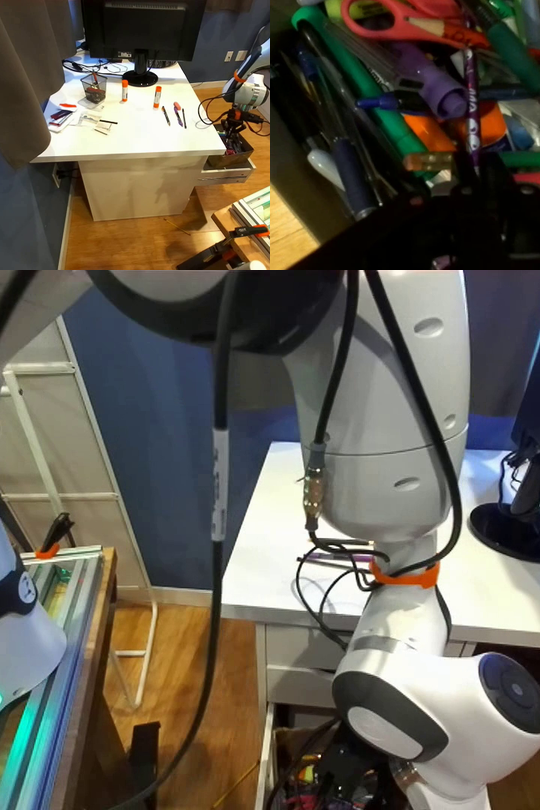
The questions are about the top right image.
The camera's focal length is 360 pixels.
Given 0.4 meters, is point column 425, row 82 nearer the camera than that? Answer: Yes
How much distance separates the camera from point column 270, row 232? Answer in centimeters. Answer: 75.0 centimeters
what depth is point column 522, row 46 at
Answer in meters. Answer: 0.178 meters
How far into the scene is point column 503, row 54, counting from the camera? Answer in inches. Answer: 7.0 inches
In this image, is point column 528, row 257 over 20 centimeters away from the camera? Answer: No
